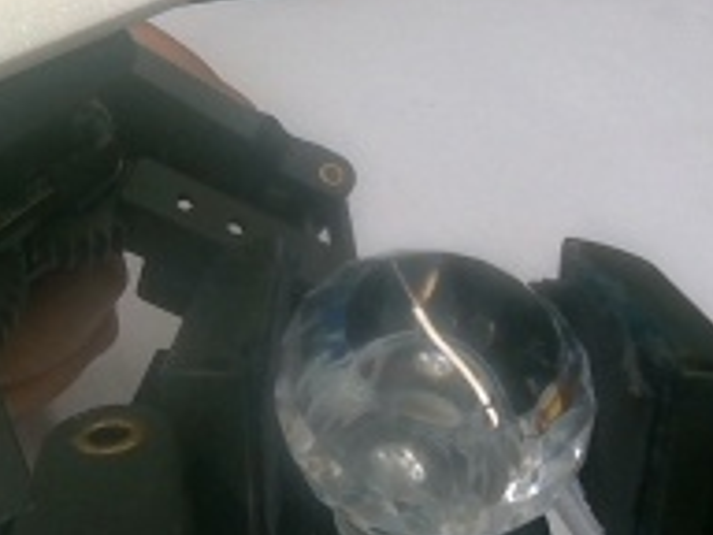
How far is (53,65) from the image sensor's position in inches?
5.06

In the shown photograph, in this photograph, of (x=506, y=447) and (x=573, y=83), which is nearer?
(x=506, y=447)

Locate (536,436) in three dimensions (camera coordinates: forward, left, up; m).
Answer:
(0.080, -0.018, -0.017)

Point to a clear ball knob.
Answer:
[410,369]

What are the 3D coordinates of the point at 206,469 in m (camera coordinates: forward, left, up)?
(0.076, 0.014, -0.019)

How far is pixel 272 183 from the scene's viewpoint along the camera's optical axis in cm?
15.8

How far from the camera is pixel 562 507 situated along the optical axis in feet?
0.752

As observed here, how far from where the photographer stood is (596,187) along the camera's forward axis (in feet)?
1.106

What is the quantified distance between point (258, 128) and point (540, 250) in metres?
0.177

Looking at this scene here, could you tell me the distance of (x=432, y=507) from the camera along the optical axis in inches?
3.11

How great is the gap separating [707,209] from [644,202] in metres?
0.026

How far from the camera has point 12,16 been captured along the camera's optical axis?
9.4 centimetres

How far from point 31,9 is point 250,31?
33.7cm

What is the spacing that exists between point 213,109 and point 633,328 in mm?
95

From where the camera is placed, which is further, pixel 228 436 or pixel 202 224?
pixel 202 224

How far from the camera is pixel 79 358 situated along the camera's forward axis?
0.607 feet

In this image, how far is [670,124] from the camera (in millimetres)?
373
